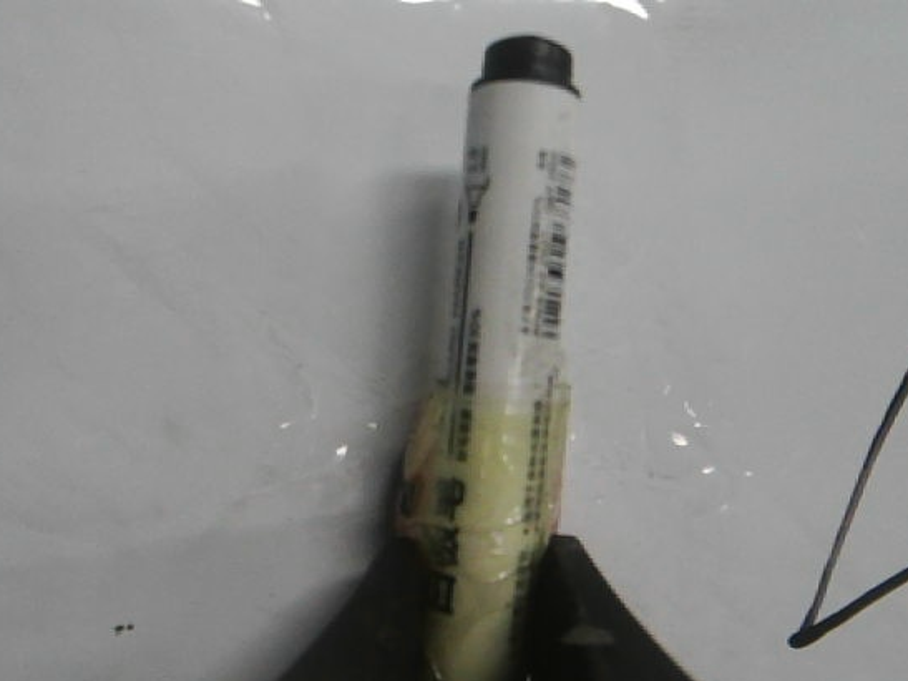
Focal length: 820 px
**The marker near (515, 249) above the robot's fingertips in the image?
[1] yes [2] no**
[1]

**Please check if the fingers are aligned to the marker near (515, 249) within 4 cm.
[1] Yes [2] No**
[2]

